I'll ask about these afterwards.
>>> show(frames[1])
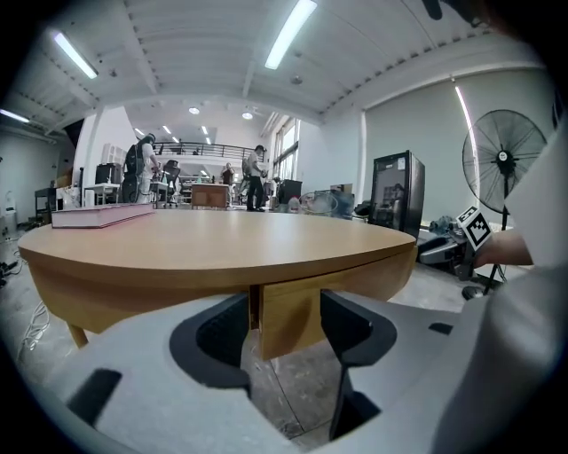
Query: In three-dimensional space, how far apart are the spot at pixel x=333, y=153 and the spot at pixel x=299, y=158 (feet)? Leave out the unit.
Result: 5.2
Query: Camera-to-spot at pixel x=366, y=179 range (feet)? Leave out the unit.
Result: 7.0
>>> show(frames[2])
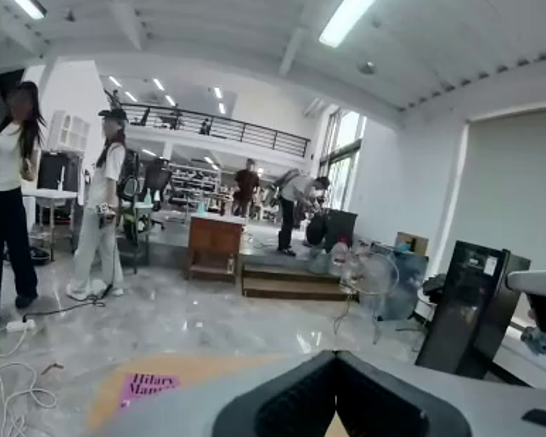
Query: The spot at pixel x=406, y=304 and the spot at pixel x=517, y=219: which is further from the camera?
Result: spot at pixel x=406, y=304
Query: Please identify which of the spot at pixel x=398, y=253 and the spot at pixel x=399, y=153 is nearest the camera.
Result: spot at pixel x=398, y=253
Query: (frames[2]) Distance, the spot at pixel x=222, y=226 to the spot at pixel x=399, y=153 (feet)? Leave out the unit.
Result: 9.1
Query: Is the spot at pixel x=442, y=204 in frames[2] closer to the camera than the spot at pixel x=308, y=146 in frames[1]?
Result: Yes
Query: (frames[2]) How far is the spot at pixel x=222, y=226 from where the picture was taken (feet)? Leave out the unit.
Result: 8.1
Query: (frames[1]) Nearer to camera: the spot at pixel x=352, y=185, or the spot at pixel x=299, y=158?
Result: spot at pixel x=352, y=185
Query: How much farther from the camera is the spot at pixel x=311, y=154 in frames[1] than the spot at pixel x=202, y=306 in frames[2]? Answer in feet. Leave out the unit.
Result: 4.9
